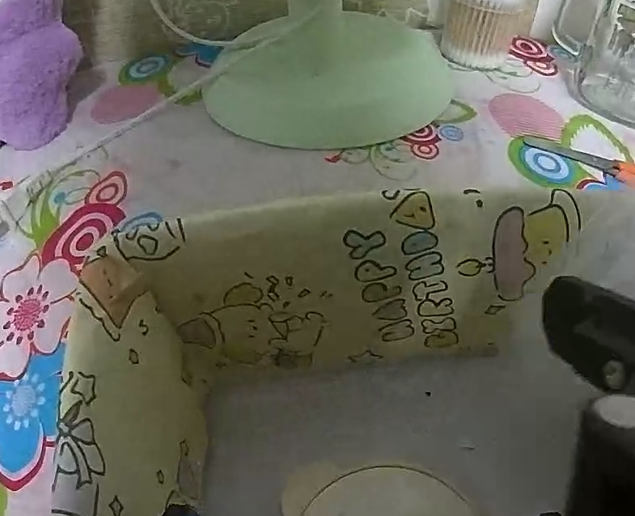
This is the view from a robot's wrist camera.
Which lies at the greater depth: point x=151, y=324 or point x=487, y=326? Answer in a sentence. I think point x=487, y=326.
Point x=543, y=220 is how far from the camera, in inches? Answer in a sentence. The depth is 5.4 inches.
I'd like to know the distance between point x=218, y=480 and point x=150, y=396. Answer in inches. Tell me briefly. Roughly 2.3 inches in a straight line.
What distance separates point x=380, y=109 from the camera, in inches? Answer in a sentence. It's 12.0 inches away.
